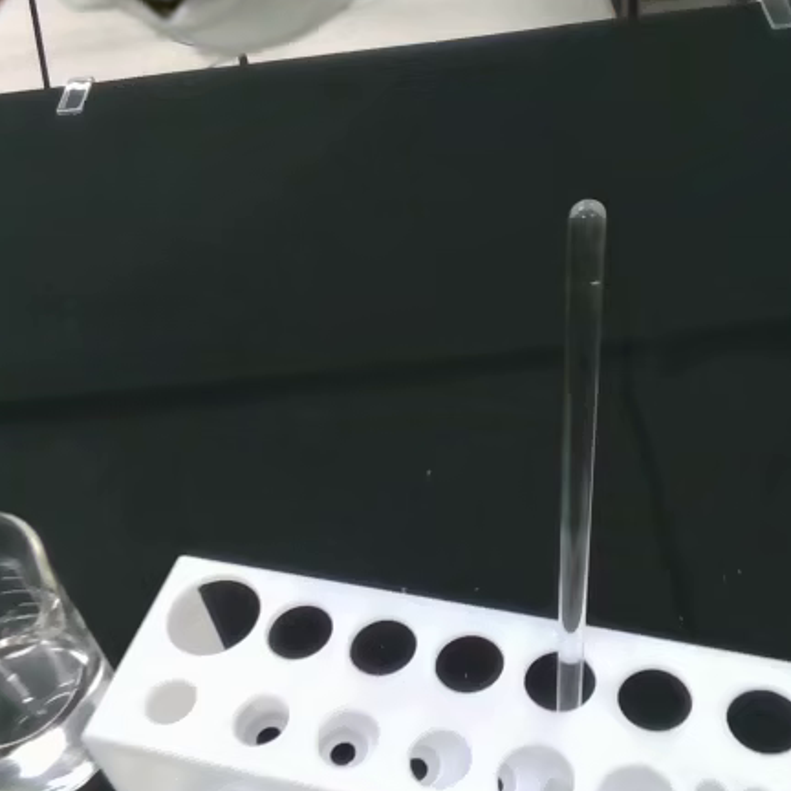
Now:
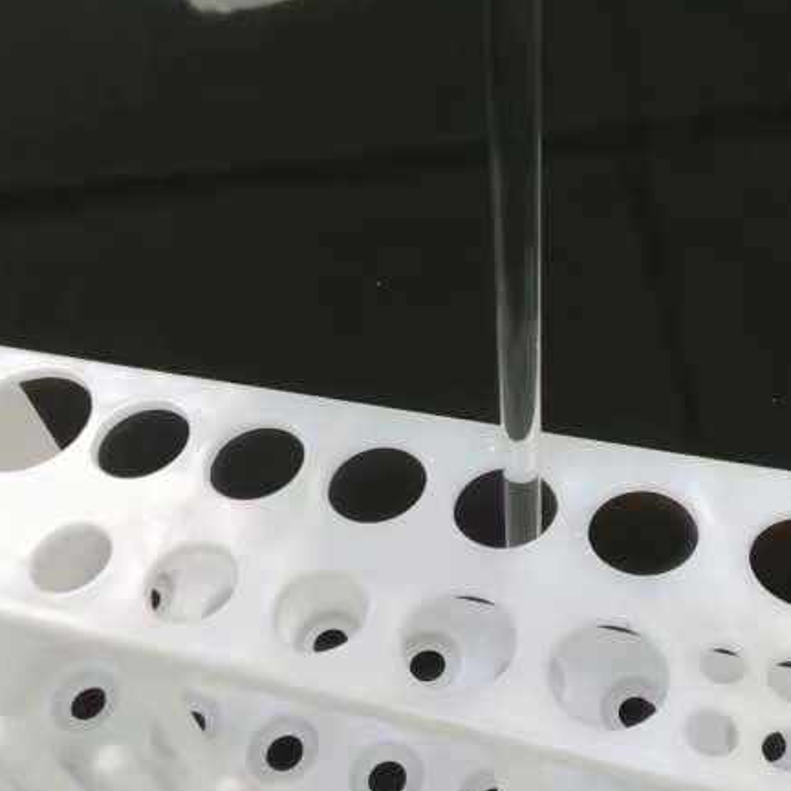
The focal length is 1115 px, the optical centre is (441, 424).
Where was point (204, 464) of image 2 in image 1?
[346, 648]
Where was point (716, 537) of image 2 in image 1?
[704, 703]
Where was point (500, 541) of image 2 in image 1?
[555, 705]
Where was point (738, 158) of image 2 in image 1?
[708, 366]
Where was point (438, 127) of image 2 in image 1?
[469, 335]
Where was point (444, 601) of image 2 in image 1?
[520, 750]
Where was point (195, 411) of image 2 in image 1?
[335, 607]
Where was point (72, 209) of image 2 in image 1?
[178, 405]
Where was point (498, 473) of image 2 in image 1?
[554, 654]
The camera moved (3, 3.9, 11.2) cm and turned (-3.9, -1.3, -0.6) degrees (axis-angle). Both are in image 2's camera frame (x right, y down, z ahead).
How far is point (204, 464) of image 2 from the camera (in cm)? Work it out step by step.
Match in image 1: (346, 648)
Lens distortion: small
Corrected for the turn = (346, 648) rotated by (3.9, 1.3, 0.6) degrees = (370, 569)
Parallax in x = 370 − 204 = 166 px
Pixels from centre = 370 − 441 = -71 px
Depth = (focal length × move right − pixels from centre × move ahead) / parallax = (1115 × 3 − (-71) × 11.2) / 166 = (3345 − (-795.2)) / 166 = 4140.2 / 166 = 24.9 cm
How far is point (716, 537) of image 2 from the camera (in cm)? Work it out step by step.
Match in image 1: (704, 703)
Lens distortion: small
Corrected for the turn = (704, 703) rotated by (3.9, 1.3, 0.6) degrees = (724, 628)
Parallax in y = 628 − 537 = 91 px
Pixels from centre = 628 − 424 = 204 px
Depth = (focal length × move down − pixels from centre × move ahead) / parallax = (1115 × 3.9 − 204 × 11.2) / 91 = (4348.5 − 2284.8) / 91 = 2063.7 / 91 = 22.7 cm
